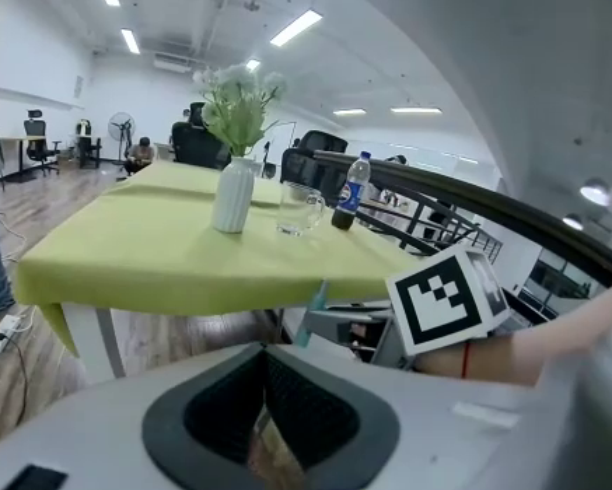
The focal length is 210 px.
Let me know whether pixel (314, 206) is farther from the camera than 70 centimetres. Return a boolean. False
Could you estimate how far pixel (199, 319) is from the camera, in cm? It's roughly 103.1 centimetres from the lens.
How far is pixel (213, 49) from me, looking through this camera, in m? Roughly 3.530 metres.
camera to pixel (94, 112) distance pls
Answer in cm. About 283.4 centimetres.
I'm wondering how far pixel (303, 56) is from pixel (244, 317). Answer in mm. Roughly 5092 millimetres in a straight line.
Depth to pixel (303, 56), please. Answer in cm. About 364.3 centimetres from the camera.
